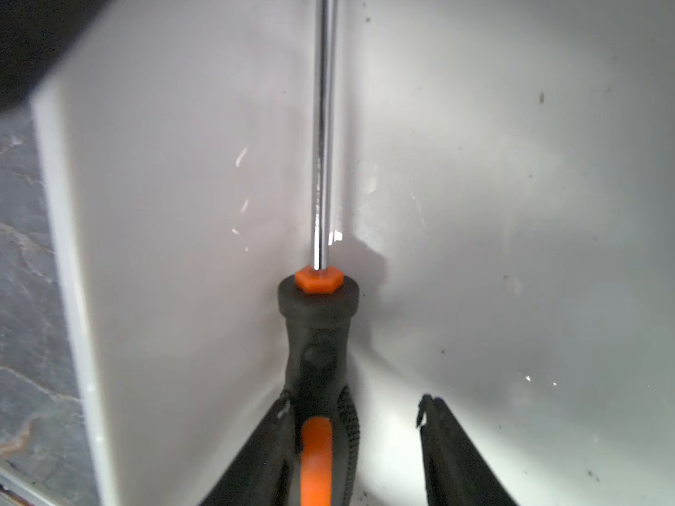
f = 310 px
[INFO] the screwdriver seen at (318,294) vertical misalignment, end effector frame (centimeters): up 3
[INFO] depth reading for the screwdriver seen at (318,294) (centimeters): 9
[INFO] TCP lateral offset to the screwdriver seen at (318,294) (centimeters): left 1
[INFO] required lateral move for the orange handle seen at (315,430): left
